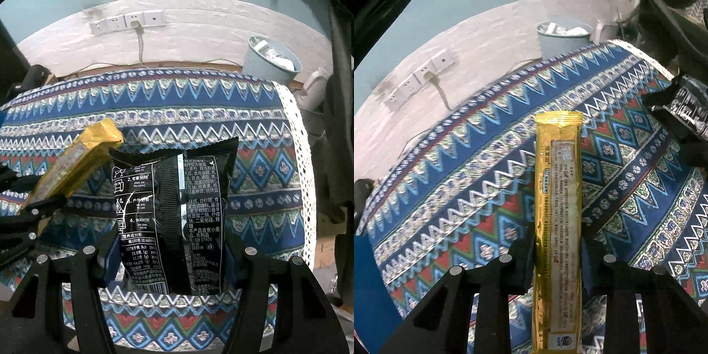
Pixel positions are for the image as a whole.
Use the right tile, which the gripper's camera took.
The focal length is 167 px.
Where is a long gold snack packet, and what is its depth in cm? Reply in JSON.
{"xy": [558, 206], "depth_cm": 10.5}
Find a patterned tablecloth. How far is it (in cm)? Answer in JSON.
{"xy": [462, 174], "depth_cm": 17.6}
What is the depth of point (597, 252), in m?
0.083
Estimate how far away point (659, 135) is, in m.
0.194
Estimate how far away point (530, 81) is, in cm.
20.2
